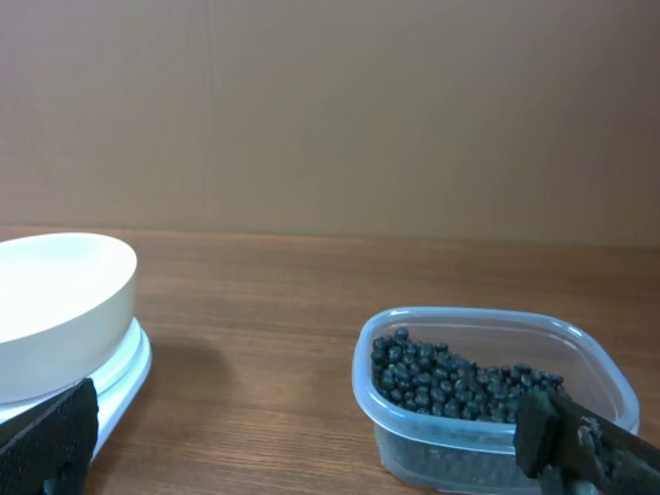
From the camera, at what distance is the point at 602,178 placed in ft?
1.86

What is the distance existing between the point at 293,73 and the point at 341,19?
0.08m

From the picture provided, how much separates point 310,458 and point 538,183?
0.45 metres

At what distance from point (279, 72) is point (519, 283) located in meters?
0.38

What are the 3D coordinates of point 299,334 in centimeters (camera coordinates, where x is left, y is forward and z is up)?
(3.0, 42.6, -8.3)

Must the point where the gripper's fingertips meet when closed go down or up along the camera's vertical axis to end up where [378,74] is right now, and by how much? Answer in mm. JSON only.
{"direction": "up", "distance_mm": 243}

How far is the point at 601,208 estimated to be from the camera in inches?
22.99

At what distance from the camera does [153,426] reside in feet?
1.06

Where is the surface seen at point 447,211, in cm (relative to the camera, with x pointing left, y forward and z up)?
(-15.8, 60.8, 4.9)

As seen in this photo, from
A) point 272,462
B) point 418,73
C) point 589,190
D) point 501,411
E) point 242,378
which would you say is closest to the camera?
point 501,411

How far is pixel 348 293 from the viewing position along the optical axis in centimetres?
49.4

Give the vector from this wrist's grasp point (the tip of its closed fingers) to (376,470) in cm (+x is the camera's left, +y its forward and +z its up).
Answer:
(-3.4, 19.8, -11.2)

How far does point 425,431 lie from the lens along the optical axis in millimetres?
238

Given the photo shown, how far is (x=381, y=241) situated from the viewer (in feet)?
2.03

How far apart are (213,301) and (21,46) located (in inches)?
17.27

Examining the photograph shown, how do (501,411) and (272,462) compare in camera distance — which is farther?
(272,462)

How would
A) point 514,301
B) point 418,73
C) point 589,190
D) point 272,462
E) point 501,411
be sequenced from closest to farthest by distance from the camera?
1. point 501,411
2. point 272,462
3. point 514,301
4. point 418,73
5. point 589,190

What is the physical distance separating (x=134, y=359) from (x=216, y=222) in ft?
1.08

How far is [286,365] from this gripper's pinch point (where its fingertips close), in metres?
0.30

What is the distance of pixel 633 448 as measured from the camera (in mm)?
69

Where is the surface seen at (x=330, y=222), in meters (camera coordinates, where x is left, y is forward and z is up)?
(0.000, 0.633, 0.036)

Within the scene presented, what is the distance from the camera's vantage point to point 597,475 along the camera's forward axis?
0.07 meters

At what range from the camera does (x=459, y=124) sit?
21.90 inches

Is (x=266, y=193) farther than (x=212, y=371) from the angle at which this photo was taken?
Yes

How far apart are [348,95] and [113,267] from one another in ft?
1.13

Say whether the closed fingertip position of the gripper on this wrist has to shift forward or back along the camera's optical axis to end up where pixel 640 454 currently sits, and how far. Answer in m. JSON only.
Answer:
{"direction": "back", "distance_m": 0.027}

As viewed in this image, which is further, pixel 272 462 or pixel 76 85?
pixel 76 85
